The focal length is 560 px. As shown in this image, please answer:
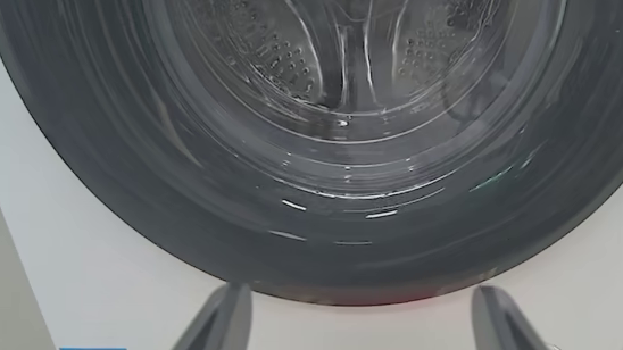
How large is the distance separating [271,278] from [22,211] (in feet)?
0.69

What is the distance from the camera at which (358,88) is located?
454mm

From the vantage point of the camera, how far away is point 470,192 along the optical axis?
1.365 ft

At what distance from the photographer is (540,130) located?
15.51 inches

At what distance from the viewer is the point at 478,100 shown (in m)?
0.44

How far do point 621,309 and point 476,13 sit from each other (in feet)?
1.04

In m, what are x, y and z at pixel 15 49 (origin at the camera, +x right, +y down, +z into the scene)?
(-0.180, -0.076, 0.363)

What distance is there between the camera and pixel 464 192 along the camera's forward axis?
0.42 metres

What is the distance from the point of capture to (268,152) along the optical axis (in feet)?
1.52

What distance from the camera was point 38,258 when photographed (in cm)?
50.0

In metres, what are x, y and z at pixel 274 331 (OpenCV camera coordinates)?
(-0.034, 0.150, 0.527)

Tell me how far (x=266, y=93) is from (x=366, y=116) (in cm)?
8.3

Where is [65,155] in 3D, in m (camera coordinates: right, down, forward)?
(-0.170, -0.012, 0.408)

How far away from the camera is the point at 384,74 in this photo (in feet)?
1.47

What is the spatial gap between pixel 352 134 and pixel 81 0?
217 mm

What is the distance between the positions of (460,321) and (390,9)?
0.29m

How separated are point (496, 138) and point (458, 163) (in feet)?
0.12

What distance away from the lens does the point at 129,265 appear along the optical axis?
1.632 feet
